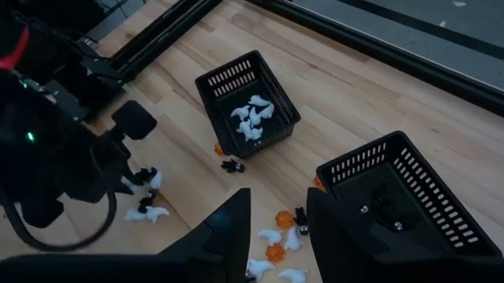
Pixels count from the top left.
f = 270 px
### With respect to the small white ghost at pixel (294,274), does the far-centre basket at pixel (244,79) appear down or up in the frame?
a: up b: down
a: up

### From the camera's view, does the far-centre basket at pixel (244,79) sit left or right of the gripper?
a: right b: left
b: left

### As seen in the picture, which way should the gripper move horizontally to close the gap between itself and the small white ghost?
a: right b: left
a: right

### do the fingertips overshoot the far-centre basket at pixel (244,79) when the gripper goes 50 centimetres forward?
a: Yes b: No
a: Yes

